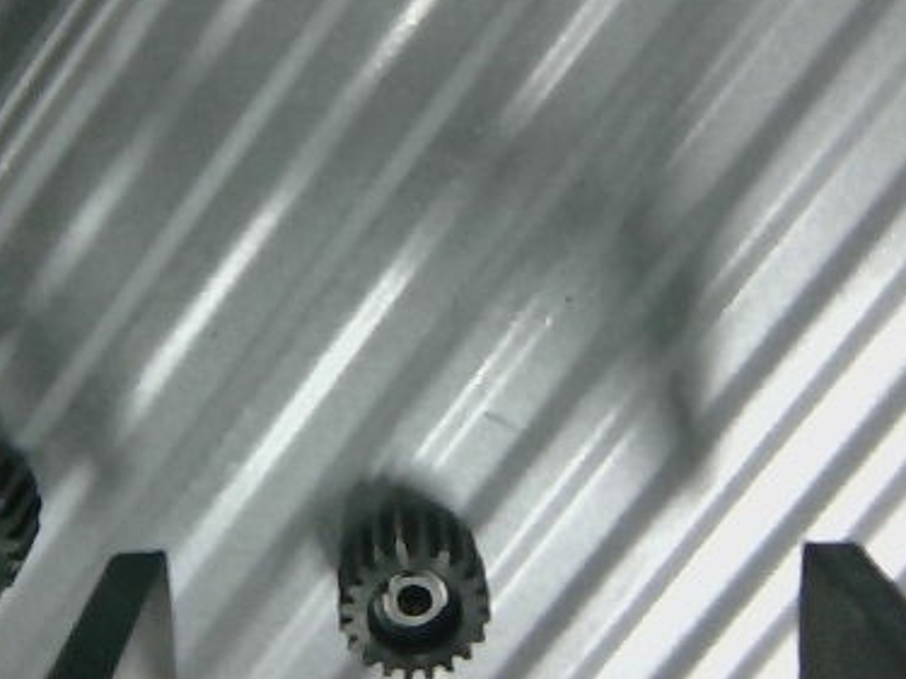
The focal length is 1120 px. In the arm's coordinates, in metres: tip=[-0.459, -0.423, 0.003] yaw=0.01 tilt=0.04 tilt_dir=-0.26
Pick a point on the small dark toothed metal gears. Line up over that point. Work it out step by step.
Small dark toothed metal gears: at (409, 588)
Spot straight below the gripper: (479, 581)
Error right in the image ≈ -0.010 m
Error up in the image ≈ -0.002 m
Image right, in the arm's axes = (cos(yaw), sin(yaw)) = (cos(0.01), sin(0.01)) = (1.000, 0.010)
Image up, in the arm's axes = (-sin(yaw), cos(yaw)) = (-0.010, 1.000)
Move = error right × image right + error up × image up = -0.010 × (1.000, 0.010) + (-0.002) × (-0.010, 1.000) = (-0.010, -0.002) m
Target = tip + move = (-0.459, -0.423) + (-0.010, -0.002) = (-0.469, -0.425) m
Distance to move = √((-0.010)² + (-0.002)²) = 0.010 m
Lined up already (within 0.02 m)? 0.010 < 0.02, so yes
